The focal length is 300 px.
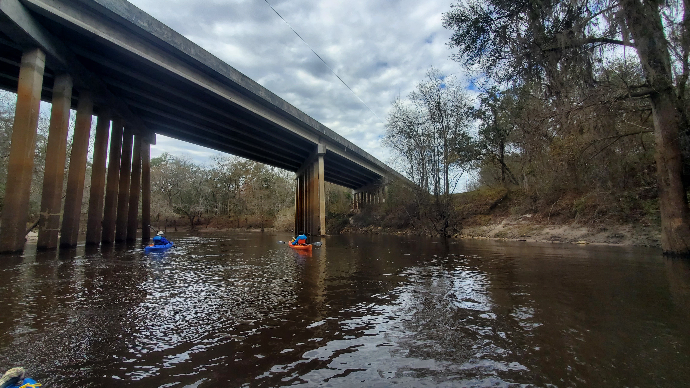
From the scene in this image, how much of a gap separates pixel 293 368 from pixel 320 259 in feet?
25.3

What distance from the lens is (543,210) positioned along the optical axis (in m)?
19.0

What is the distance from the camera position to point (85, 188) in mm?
28391

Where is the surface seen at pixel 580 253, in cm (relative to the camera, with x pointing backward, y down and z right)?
(-1052, 212, 835)

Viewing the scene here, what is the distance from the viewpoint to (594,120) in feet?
29.4

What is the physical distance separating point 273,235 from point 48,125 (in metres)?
19.5

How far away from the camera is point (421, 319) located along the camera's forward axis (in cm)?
380

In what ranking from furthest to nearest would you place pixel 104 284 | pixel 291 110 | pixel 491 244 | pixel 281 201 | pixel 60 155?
pixel 281 201 → pixel 291 110 → pixel 491 244 → pixel 60 155 → pixel 104 284

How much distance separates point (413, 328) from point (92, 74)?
1895cm

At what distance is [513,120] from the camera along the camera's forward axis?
415 inches

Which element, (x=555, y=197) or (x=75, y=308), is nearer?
(x=75, y=308)

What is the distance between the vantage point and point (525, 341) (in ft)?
9.98

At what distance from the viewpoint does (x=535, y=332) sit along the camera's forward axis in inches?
129

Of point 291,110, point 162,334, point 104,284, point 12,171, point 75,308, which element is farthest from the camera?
point 291,110

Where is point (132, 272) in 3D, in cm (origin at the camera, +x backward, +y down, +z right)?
(-730, 194, -524)

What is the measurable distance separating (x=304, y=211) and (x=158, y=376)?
3142 cm

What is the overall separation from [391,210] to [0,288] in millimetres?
27881

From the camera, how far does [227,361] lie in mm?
2627

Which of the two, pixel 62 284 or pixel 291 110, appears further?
pixel 291 110

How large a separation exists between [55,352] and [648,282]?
900 cm

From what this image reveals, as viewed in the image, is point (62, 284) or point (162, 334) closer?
point (162, 334)

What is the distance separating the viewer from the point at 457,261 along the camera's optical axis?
9.12 m

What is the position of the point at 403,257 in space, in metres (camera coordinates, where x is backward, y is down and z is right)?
(-10.56, 2.25, 2.10)
